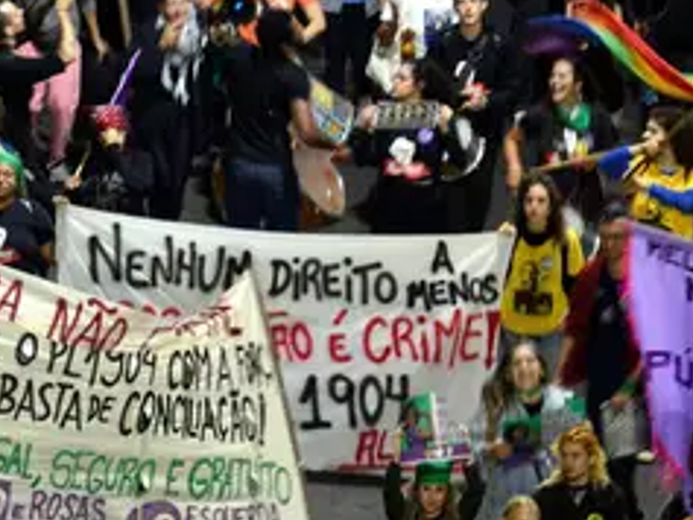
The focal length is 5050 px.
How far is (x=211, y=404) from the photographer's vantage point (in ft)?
71.5

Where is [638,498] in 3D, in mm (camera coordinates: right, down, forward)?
(1438, 1171, 24827)

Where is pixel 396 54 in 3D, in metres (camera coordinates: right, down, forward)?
(0.27, -1.11, 27.21)

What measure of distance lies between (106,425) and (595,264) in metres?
3.42

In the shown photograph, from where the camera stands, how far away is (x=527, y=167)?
1038 inches

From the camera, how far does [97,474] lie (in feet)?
71.6

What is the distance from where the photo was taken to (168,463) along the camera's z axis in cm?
2175

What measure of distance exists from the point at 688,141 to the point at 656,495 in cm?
182

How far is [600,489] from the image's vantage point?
22.7 meters

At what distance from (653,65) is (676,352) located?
3941mm

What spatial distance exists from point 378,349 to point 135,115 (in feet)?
11.3

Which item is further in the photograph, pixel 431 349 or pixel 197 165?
pixel 197 165

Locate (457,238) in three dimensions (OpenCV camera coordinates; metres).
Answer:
(0.52, -0.10, 23.85)

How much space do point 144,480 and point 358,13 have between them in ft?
24.0

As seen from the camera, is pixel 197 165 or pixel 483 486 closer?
pixel 483 486

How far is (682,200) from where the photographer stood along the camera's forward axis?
25403 mm

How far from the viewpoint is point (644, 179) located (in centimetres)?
2550

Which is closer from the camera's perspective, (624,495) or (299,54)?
(624,495)

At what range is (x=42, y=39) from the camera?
27.2 meters

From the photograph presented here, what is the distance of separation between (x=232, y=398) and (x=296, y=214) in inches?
199

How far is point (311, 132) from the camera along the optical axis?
2639cm
